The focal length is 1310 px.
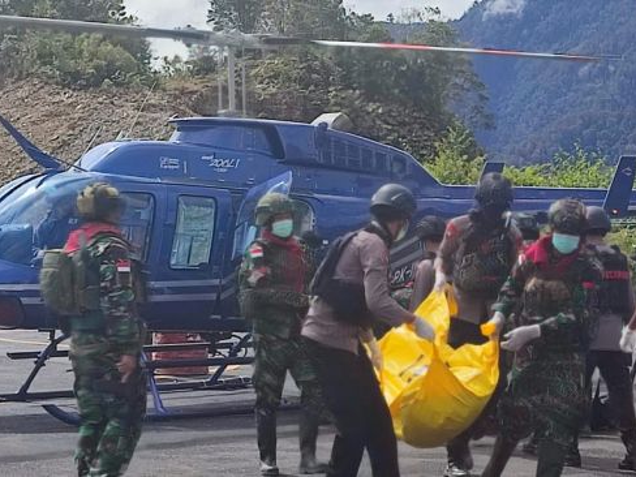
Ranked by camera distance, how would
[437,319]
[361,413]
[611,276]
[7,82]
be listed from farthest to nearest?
[7,82] → [611,276] → [437,319] → [361,413]

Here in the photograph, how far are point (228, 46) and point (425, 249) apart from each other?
3.81 meters

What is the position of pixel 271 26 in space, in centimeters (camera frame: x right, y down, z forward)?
(-179, -820, 5070)

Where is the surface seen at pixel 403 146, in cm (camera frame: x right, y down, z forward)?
(291, -314, 4459)

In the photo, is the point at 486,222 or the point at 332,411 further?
the point at 486,222

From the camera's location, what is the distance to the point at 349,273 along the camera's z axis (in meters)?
6.94

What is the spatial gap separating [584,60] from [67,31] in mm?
4797

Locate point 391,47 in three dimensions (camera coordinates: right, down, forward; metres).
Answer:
(0.70, -1.80, 12.33)

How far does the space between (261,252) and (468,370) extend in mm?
1873

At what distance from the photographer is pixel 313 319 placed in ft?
23.1

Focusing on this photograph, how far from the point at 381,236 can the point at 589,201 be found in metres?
8.38

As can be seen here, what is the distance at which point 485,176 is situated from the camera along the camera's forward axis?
8.50 metres

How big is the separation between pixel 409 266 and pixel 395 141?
31.2 metres

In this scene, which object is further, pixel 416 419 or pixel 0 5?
pixel 0 5

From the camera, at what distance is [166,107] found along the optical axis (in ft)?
142

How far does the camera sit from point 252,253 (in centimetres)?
888

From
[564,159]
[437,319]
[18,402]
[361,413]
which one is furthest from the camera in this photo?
[564,159]

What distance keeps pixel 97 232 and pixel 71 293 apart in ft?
1.22

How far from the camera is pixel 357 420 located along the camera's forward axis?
6704 mm

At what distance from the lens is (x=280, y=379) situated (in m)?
8.60

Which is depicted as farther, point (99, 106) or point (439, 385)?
point (99, 106)

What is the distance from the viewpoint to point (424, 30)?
50.1 meters

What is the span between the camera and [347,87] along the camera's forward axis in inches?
1761
